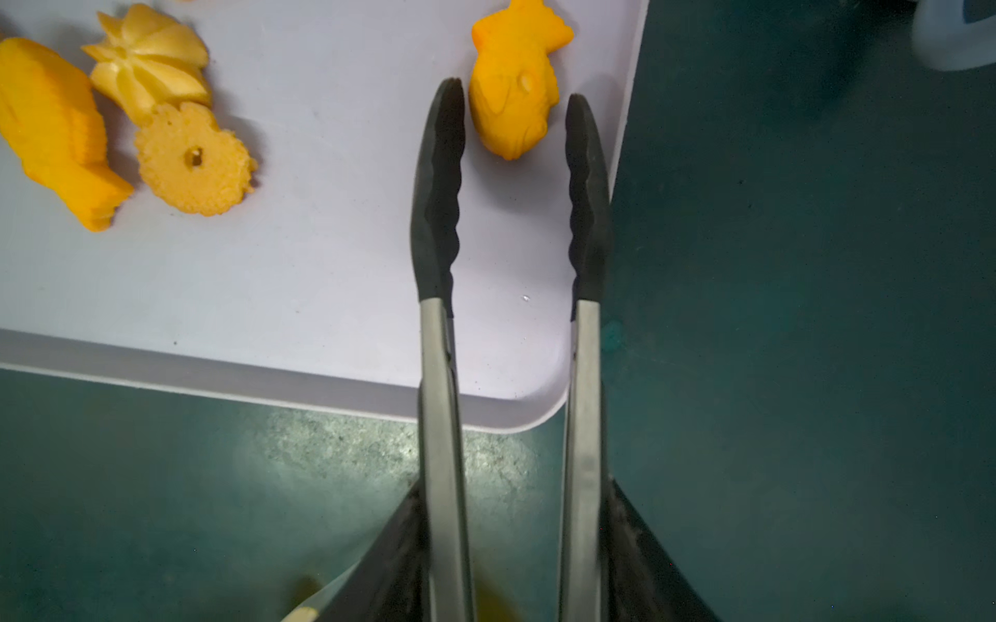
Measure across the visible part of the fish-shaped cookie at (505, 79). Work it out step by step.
Physical size ≈ 3.5 cm
Opposite edges: (471, 78), (557, 81)
Size in pixels = sqrt((557 - 471)^2 + (81 - 78)^2) = 86 px
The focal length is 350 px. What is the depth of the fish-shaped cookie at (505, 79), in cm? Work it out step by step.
Depth = focal length * physical size / size in pixels = 350 * 3.5 / 86 = 14.2 cm
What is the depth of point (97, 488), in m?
0.18
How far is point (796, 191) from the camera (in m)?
0.17
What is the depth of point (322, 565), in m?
0.19
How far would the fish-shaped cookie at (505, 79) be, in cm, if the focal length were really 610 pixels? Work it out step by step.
Depth = focal length * physical size / size in pixels = 610 * 3.5 / 86 = 24.8 cm
